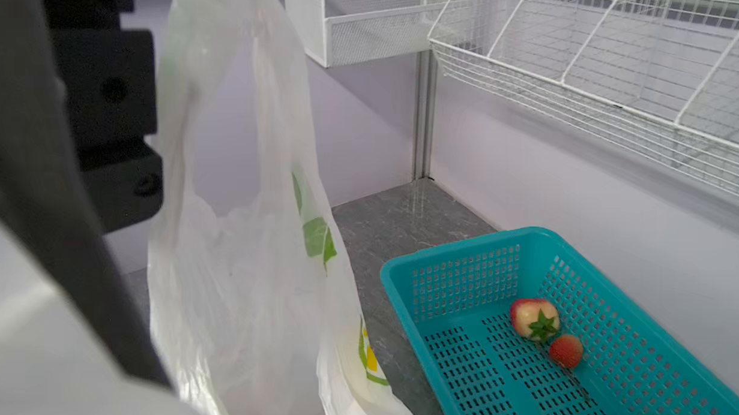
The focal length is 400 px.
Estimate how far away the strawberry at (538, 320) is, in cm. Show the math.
Real size ≈ 6.1 cm
Edges: (511, 320), (559, 320)
Size in the image = 559 − 511 = 48 px
Depth = focal length × real size ÷ size in the image = 400 × 6.1 ÷ 48 = 50.8 cm
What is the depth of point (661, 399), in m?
0.430
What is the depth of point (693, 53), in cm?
44.1
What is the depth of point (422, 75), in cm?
82.5
